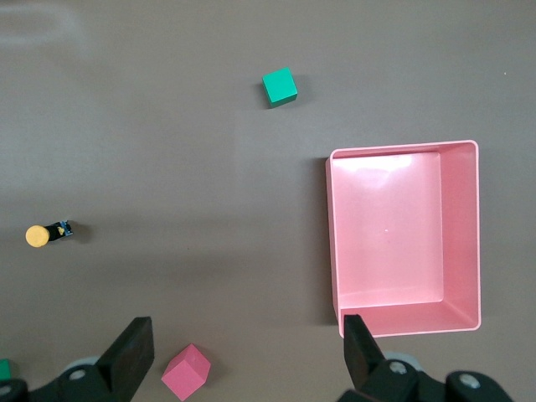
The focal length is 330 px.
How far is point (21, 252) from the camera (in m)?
0.65
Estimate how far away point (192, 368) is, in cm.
59.8
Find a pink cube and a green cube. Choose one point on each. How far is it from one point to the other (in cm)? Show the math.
Pink cube: at (185, 376), depth ≈ 59.6 cm
Green cube: at (280, 85), depth ≈ 56.1 cm
Gap across the image ≈ 55.3 cm
Depth gap = 59.6 − 56.1 = 3.5 cm
Distance = √(gap across the image² + depth gap²) = √(55.3² + 3.5²) = 55.4 cm
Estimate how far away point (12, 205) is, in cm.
63.7
